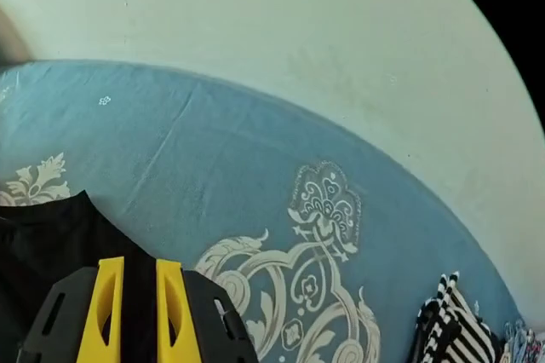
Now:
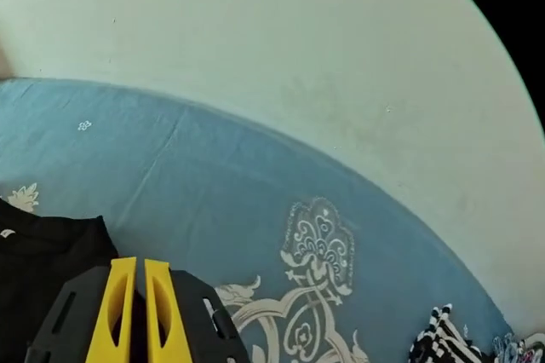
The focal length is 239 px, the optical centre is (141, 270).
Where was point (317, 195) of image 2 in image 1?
[324, 160]
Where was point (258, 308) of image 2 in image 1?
[266, 258]
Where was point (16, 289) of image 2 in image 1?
[46, 245]
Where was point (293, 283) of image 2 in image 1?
[300, 237]
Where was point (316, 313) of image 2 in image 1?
[322, 266]
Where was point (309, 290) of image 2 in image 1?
[315, 245]
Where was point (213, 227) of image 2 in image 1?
[224, 186]
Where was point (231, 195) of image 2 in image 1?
[241, 159]
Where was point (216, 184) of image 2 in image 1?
[228, 149]
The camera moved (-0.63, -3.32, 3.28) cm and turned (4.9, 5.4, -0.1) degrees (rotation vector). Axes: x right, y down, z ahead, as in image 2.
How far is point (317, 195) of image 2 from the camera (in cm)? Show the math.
Match in image 1: (324, 160)
Lens distortion: too large to triangulate
Depth by eye ≈ 29.9 cm
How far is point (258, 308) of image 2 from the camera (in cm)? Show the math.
Match in image 1: (266, 258)
Lens distortion: too large to triangulate
Depth by eye ≈ 25.2 cm
